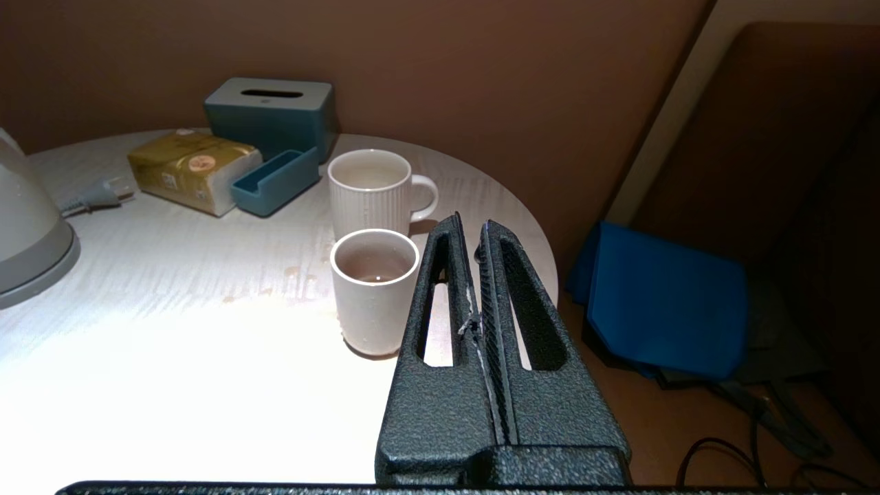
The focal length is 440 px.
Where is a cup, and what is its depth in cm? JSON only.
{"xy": [368, 169], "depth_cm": 54.1}
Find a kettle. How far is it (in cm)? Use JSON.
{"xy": [38, 238], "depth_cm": 44.2}
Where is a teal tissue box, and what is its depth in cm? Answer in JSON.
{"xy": [273, 114], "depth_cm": 63.1}
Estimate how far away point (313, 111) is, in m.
0.629
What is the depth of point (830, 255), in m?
0.770
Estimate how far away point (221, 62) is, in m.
0.700
